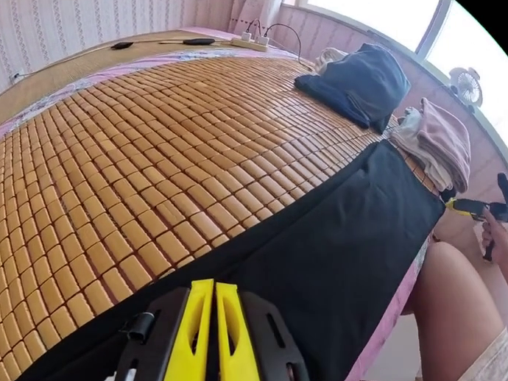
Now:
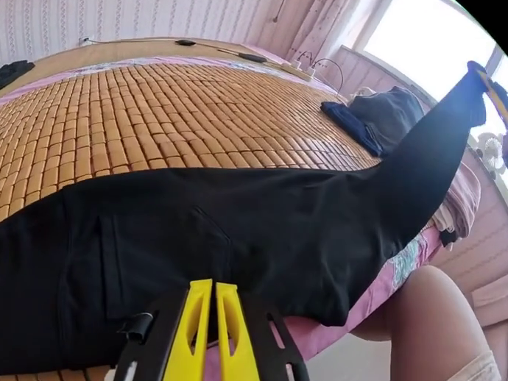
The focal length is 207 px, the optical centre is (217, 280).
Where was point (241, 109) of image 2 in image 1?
[219, 117]
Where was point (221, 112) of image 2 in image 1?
[201, 128]
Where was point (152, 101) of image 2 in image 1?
[118, 139]
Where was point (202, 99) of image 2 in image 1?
[172, 117]
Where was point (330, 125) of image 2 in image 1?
[311, 104]
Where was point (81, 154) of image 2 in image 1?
[70, 249]
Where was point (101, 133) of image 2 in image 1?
[79, 207]
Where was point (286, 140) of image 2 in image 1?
[283, 149]
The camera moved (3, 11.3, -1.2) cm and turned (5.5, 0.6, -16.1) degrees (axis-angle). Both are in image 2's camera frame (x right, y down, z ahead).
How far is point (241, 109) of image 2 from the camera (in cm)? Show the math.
Same point in image 1: (219, 117)
Lens distortion: too large to triangulate
Estimated depth ≈ 36.2 cm
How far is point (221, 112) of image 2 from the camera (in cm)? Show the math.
Same point in image 1: (201, 128)
Lens distortion: too large to triangulate
Estimated depth ≈ 34.0 cm
